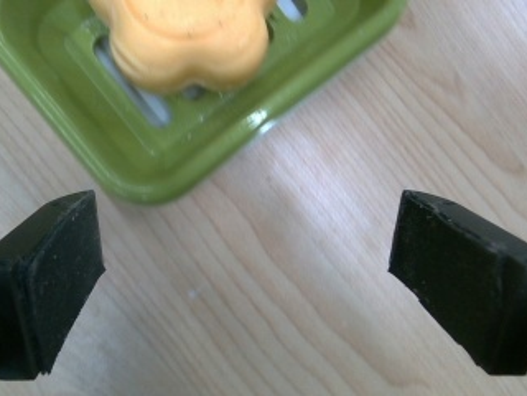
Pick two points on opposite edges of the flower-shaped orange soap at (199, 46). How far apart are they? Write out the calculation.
Physical size ≈ 5.0 cm
Opposite edges: (111, 46), (265, 46)
Apparent size = 265 - 111 = 154 px
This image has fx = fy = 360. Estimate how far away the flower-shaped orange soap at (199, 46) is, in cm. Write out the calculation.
Depth = focal length × physical size / apparent size = 360 × 5.0 / 154 = 11.7 cm
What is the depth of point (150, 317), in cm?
15.6
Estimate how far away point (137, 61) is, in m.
0.112
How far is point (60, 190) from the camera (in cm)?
14.6
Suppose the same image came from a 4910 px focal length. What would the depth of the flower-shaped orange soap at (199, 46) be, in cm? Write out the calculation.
Depth = focal length × physical size / apparent size = 4910 × 5.0 / 154 = 159.4 cm
